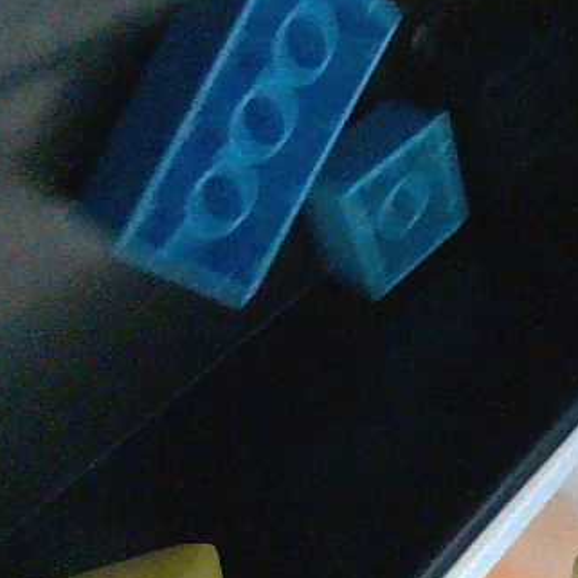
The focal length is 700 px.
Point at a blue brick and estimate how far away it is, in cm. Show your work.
Location: (224, 139)
Opposite edges: (154, 58), (328, 150)
Apparent span = sqrt((328 - 154)^2 + (150 - 58)^2) = 197 px
True span ≈ 3.5 cm
Depth = focal length * true span / apparent span = 700 * 3.5 / 197 = 12.4 cm
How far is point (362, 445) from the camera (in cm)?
14.8
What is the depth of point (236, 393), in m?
0.16
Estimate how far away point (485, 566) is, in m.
0.14
